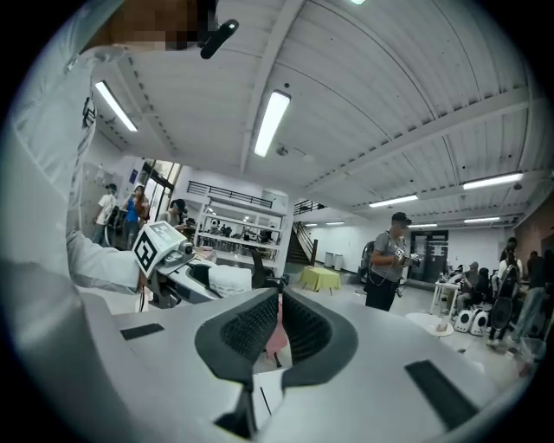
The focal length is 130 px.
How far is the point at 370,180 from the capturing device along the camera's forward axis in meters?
2.80

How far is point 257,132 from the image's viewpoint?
2.08 metres

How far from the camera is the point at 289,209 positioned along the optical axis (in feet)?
13.14

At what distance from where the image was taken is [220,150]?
2821mm

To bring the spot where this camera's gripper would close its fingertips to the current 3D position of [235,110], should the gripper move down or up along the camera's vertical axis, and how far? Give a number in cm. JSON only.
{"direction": "up", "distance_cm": 186.4}

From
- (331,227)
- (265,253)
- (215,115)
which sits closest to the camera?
(215,115)

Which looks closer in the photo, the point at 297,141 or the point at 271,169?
the point at 297,141

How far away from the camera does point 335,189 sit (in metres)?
3.77

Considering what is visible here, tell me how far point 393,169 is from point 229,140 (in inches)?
138.95

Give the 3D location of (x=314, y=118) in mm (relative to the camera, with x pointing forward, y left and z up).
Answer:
(1631, -512, 1579)

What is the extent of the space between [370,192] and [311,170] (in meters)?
1.94

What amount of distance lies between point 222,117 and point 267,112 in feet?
3.60

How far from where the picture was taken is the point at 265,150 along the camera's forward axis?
82.12 inches

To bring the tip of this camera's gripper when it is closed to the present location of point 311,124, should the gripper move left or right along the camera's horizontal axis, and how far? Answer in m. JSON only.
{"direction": "right", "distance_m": 0.488}

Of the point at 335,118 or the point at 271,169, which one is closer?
the point at 335,118

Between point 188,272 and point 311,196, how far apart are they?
430.9cm

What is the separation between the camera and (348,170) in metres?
2.42

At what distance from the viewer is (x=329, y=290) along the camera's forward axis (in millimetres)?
3531

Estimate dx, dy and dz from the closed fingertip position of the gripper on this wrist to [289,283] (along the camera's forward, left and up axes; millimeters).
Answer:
(3792, -286, -1834)

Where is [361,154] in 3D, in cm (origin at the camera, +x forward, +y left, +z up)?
(207.9, -152.8, 131.1)

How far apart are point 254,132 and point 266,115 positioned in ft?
2.81

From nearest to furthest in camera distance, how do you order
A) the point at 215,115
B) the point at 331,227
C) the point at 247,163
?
the point at 215,115, the point at 247,163, the point at 331,227

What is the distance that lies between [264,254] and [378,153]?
3.80m

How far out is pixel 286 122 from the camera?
70.87 inches

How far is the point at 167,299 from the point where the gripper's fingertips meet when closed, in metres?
0.22

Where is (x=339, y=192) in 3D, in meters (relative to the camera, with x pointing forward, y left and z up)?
(3.903, -1.882, 0.989)

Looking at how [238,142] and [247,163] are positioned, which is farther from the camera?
[247,163]
